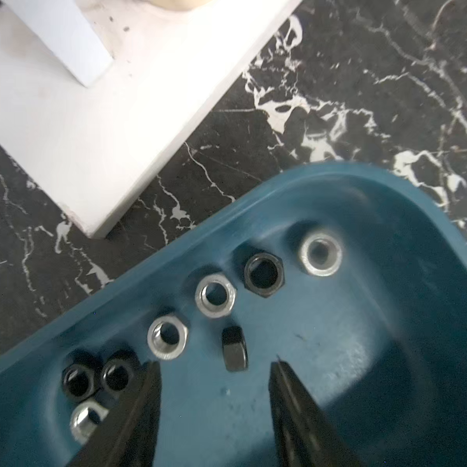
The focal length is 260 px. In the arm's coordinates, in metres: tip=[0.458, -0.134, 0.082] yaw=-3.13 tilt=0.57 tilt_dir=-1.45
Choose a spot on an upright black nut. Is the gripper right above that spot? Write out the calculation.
Upright black nut: at (234, 349)
Where the gripper would land: (224, 331)
Offset right in the picture ≈ 0.006 m
Offset up in the picture ≈ -0.007 m
Picture right, in the arm's axes = (cos(yaw), sin(yaw)) = (cos(-3.13), sin(-3.13)) = (-1.000, -0.012)
Picture up, in the arm's axes = (-sin(yaw), cos(yaw)) = (0.012, -1.000)
Move = offset right × picture right + offset up × picture up = 0.006 × (-1.000, -0.012) + (-0.007) × (0.012, -1.000) = (-0.006, 0.007) m
Goal = tip + move = (0.458, -0.134) + (-0.006, 0.007) = (0.452, -0.127) m
Distance to move = √((-0.006)² + 0.007²) = 0.009 m
Lined up (within 0.02 m)? 0.009 < 0.02, so yes
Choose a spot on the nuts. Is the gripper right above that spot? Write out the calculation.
Nuts: at (215, 294)
Where the gripper would land: (224, 331)
Offset right in the picture ≈ -0.006 m
Offset up in the picture ≈ 0.017 m
Picture right, in the arm's axes = (cos(yaw), sin(yaw)) = (cos(-3.13), sin(-3.13)) = (-1.000, -0.012)
Picture up, in the arm's axes = (-sin(yaw), cos(yaw)) = (0.012, -1.000)
Move = offset right × picture right + offset up × picture up = -0.006 × (-1.000, -0.012) + 0.017 × (0.012, -1.000) = (0.006, -0.017) m
Goal = tip + move = (0.458, -0.134) + (0.006, -0.017) = (0.464, -0.151) m
Distance to move = √(0.006² + (-0.017)²) = 0.018 m
Lined up (within 0.02 m)? 0.018 < 0.02, so yes
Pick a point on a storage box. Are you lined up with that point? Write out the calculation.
Storage box: at (435, 213)
Where the gripper would land: (224, 331)
Offset right in the picture ≈ 0.082 m
Offset up in the picture ≈ 0.054 m
Picture right, in the arm's axes = (cos(yaw), sin(yaw)) = (cos(-3.13), sin(-3.13)) = (-1.000, -0.012)
Picture up, in the arm's axes = (-sin(yaw), cos(yaw)) = (0.012, -1.000)
Move = offset right × picture right + offset up × picture up = 0.082 × (-1.000, -0.012) + 0.054 × (0.012, -1.000) = (-0.081, -0.055) m
Goal = tip + move = (0.458, -0.134) + (-0.081, -0.055) = (0.377, -0.189) m
Distance to move = √((-0.081)² + (-0.055)²) = 0.098 m
Lined up (within 0.02 m)? 0.098 ≥ 0.02, so no
